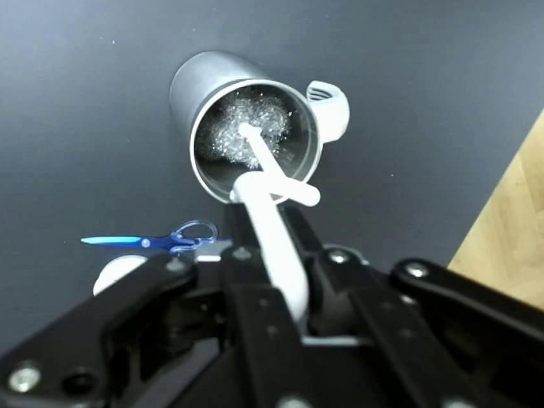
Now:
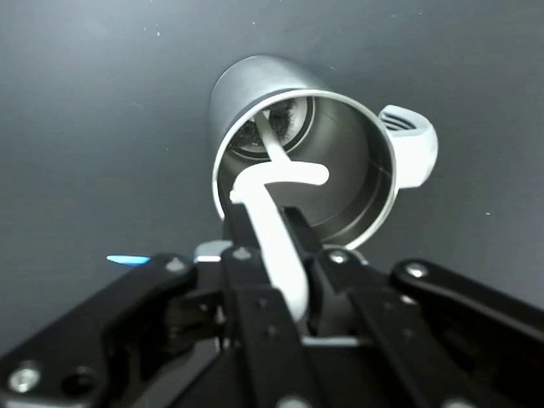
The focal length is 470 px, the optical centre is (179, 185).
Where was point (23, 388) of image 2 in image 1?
on the gripper
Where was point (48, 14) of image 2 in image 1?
[14, 29]
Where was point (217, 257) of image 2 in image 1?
on the gripper
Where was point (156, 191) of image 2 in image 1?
[120, 178]
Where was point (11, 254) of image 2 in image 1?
out of view
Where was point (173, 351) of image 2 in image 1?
on the gripper
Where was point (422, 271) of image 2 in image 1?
on the gripper
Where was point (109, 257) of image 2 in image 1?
[83, 239]
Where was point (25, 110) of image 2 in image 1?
out of view
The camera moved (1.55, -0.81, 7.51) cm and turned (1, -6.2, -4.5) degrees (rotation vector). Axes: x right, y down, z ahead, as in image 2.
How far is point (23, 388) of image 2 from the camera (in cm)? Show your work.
Match in image 1: it moves with the camera, so can't triangulate
Depth by eye ~ 8.0 cm
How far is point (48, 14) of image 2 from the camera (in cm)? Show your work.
Match in image 1: (14, 29)
Lens distortion: small
With the camera's turn undone = (14, 29) rotated by (-1, 6.2, 4.5) degrees = (82, 32)
Shift in x = 82 - 48 = 34 px
Pixels from centre = 82 - 179 = -97 px
Depth = (focal length * move right - pixels from centre * move ahead) / shift = (470 * 1.55 - (-97) * 7.51) / 34 = (728.5 - (-728.47)) / 34 = 1456.97 / 34 = 42.9 cm
